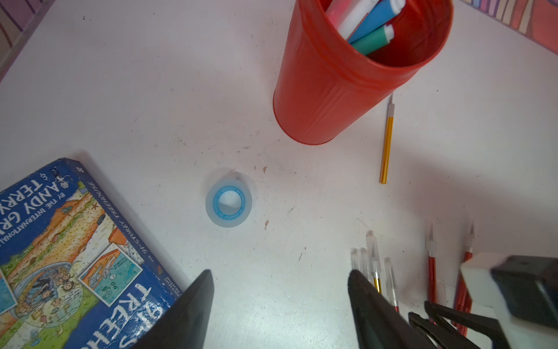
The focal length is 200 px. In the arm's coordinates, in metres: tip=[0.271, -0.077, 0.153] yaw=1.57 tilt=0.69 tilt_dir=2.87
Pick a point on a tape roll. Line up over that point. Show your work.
Tape roll: pixel (227, 216)
Going straight down, the gripper lands at: (255, 241)
Offset right in the picture ≈ -0.032 m
Offset up in the picture ≈ 0.027 m
Picture right, in the arm's axes = (cos(yaw), sin(yaw)) = (cos(1.57), sin(1.57)) = (0.001, 1.000)
Picture up, in the arm's axes = (-sin(yaw), cos(yaw)) = (-1.000, 0.001)
Move = offset right * picture right + offset up * picture up = -0.032 * (0.001, 1.000) + 0.027 * (-1.000, 0.001) = (-0.027, -0.032) m
New position = tip + move = (0.271, -0.077) + (-0.027, -0.032) = (0.244, -0.109) m
Distance to move = sqrt((-0.027)^2 + (-0.032)^2) = 0.042 m
Already lined up (within 0.02 m)? 0.042 >= 0.02, so no
